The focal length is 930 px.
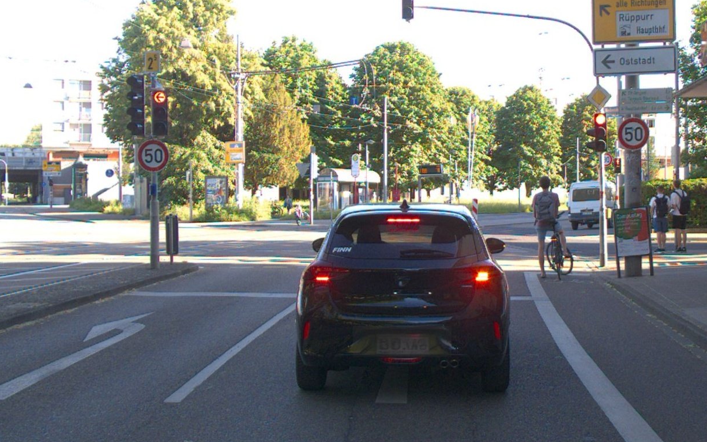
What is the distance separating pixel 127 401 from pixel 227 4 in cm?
5555

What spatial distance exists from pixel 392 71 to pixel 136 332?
6428 centimetres

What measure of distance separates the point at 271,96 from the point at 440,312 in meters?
58.0

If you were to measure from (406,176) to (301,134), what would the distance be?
50.5 feet

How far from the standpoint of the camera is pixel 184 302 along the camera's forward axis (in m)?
13.3

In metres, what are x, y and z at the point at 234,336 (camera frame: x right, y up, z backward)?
(-1.29, -1.20, -10.36)

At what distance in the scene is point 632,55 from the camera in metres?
17.0

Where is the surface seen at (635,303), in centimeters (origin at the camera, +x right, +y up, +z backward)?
(410, -115, -1330)

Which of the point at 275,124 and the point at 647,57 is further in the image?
the point at 275,124

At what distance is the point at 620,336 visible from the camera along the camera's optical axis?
1005cm

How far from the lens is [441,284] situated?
696 cm

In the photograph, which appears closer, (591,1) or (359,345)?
(359,345)

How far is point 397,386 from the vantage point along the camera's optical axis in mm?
7447

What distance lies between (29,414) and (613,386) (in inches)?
175

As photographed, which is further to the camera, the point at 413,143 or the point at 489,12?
the point at 413,143

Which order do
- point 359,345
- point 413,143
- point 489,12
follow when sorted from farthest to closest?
point 413,143
point 489,12
point 359,345

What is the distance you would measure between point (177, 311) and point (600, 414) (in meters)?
7.03

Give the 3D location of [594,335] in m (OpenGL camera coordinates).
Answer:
(2.66, -1.21, -10.13)

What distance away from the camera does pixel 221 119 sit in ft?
196

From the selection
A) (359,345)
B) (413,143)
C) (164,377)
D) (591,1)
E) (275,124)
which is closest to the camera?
(359,345)

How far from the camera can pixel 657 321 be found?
36.7 ft

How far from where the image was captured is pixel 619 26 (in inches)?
672

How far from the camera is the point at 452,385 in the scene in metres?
7.45
